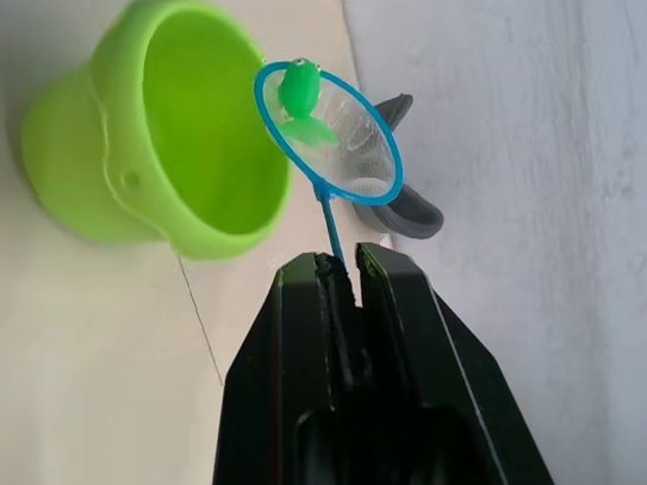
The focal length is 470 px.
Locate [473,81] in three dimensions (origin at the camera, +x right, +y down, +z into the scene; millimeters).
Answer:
(166, -178, 523)

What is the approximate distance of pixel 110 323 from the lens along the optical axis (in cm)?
23.8

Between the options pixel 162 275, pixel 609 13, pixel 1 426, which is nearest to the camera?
pixel 1 426

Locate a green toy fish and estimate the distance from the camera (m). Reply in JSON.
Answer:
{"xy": [300, 91], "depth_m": 0.184}

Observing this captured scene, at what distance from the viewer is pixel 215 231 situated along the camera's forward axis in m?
0.19

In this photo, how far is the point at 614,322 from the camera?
1.861 feet

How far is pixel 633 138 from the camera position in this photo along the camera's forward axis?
0.49 meters

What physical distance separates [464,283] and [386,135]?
45.9 centimetres

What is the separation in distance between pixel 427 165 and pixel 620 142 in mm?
202

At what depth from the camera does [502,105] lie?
52.2 cm

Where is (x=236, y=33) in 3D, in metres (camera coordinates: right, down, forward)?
(-0.040, -0.096, 0.213)

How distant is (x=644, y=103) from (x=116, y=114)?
51.0 centimetres

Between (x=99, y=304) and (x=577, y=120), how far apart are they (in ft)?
1.62

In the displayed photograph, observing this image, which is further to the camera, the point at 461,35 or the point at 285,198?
the point at 461,35

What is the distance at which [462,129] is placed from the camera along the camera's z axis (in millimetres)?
548

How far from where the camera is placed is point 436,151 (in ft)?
1.87

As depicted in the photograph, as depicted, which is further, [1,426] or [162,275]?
[162,275]

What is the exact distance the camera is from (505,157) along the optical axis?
541 mm
